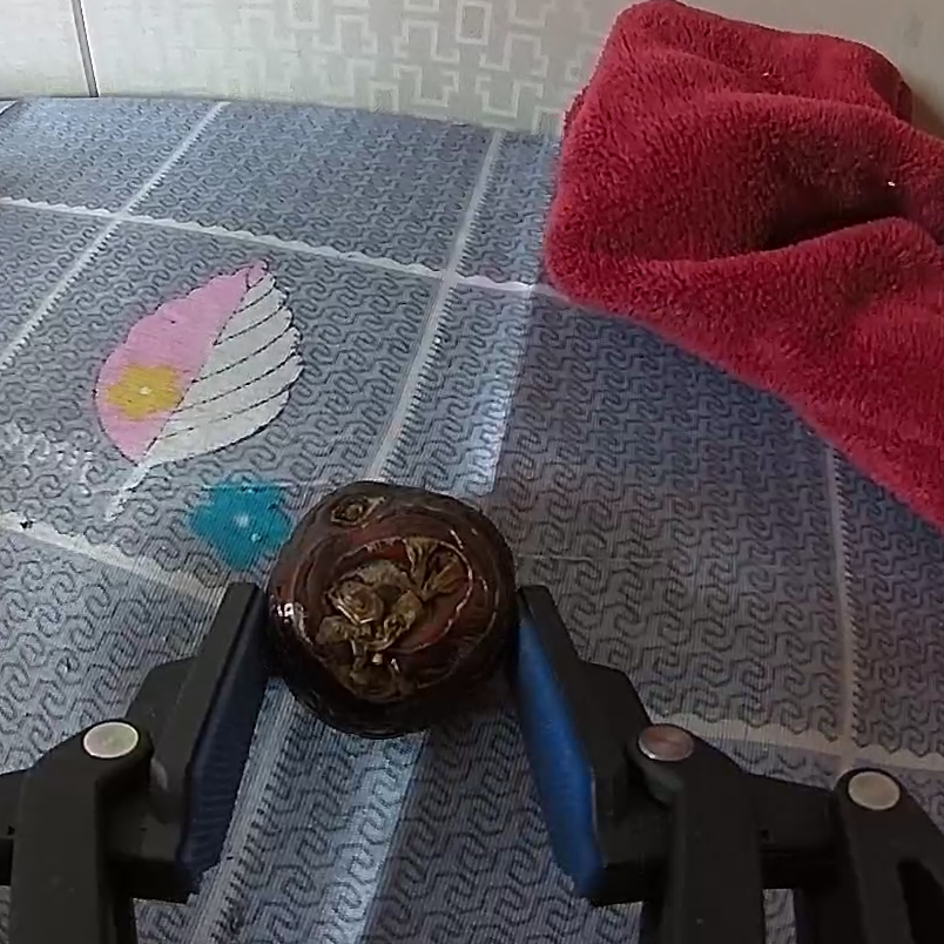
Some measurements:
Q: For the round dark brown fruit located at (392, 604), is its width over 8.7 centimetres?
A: no
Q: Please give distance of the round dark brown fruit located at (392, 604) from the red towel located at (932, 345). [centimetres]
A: 12.2 centimetres
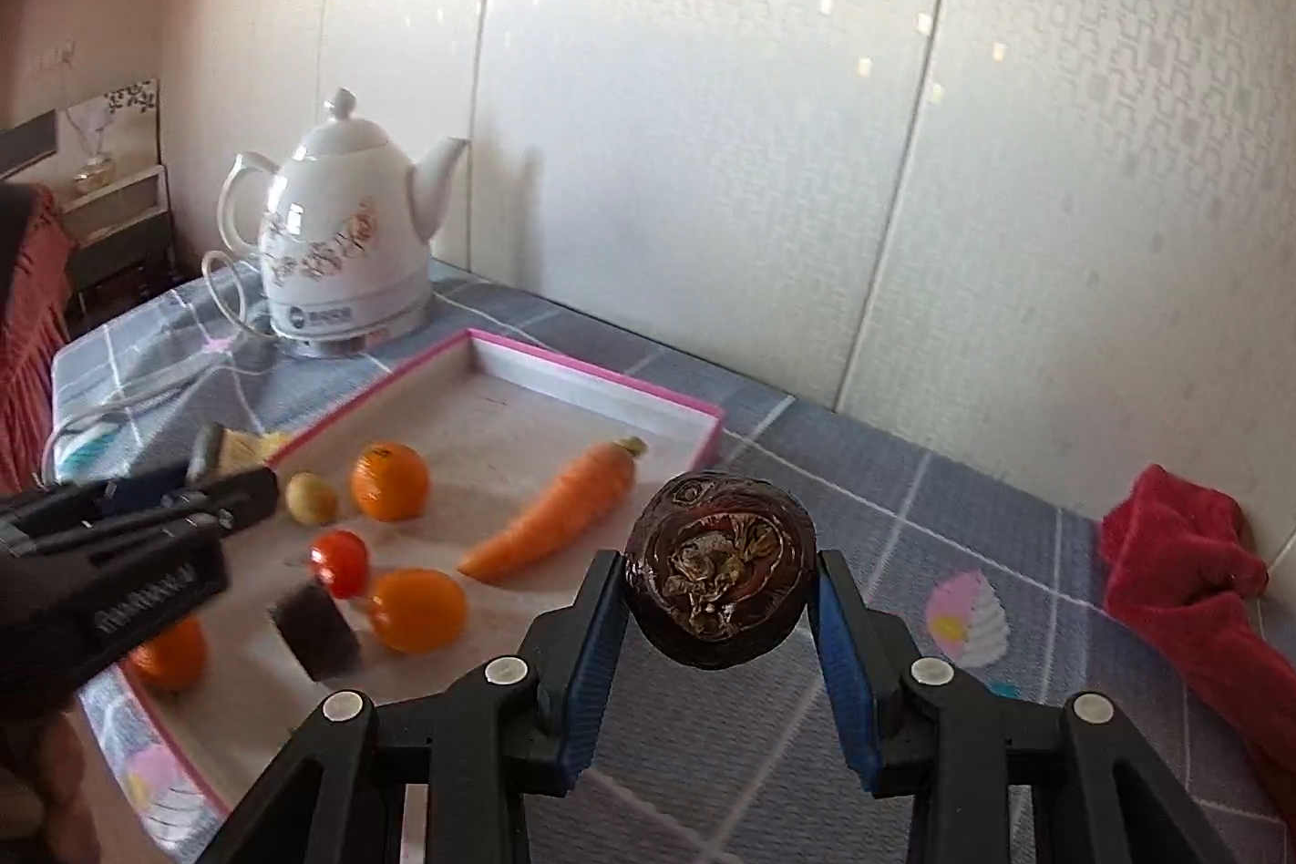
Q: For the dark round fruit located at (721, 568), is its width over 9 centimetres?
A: no
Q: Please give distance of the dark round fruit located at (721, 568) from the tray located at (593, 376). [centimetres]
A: 24.2 centimetres
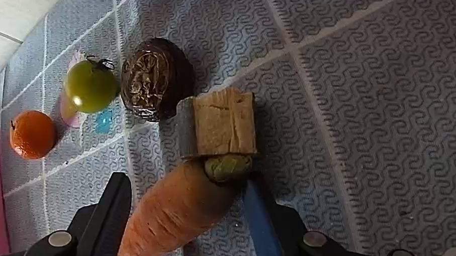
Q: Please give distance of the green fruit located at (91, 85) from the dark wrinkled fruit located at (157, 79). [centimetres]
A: 5.2 centimetres
